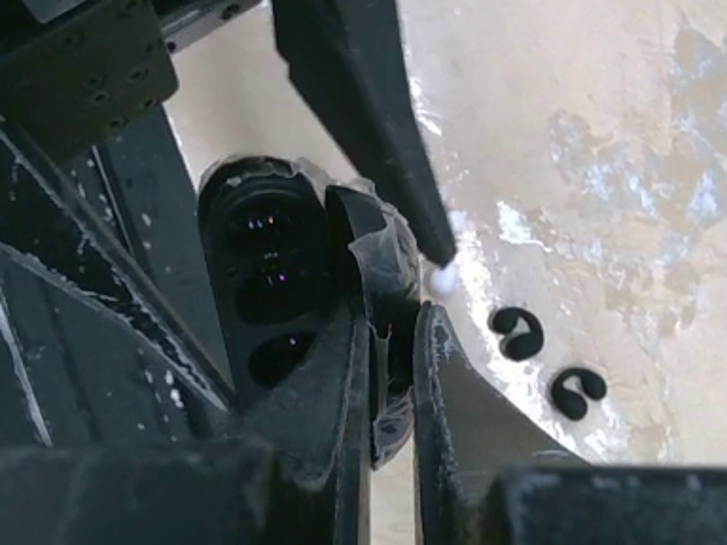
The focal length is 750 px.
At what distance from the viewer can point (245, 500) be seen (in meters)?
0.036

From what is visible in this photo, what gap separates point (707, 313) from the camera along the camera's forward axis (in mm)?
369

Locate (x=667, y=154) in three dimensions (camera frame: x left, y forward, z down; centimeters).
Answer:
(-15.6, 37.2, -6.1)

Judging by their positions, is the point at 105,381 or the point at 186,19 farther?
the point at 105,381

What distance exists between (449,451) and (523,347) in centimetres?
28.9

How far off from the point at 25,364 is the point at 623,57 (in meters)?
0.330

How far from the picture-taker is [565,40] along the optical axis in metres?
0.373

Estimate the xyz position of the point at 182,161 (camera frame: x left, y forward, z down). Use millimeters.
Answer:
(88, 367, -55)

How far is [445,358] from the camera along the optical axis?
0.356 feet

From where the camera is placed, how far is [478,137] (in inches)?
14.58

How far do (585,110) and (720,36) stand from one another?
85 millimetres

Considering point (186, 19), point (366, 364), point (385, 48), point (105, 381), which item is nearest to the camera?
point (366, 364)

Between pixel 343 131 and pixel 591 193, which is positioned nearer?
pixel 343 131

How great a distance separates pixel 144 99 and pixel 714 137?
302mm

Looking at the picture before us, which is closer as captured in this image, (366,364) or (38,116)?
(366,364)

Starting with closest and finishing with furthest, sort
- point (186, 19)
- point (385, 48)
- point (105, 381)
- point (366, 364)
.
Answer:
point (366, 364), point (385, 48), point (186, 19), point (105, 381)

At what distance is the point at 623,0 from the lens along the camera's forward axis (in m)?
0.375

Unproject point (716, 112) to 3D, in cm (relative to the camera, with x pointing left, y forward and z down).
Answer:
(-18.4, 37.3, -8.3)

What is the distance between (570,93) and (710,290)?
0.403 feet

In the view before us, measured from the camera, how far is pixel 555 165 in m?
0.370

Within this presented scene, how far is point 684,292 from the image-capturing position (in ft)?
1.211

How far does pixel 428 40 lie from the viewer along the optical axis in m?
0.372

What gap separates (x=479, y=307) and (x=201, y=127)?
0.163m
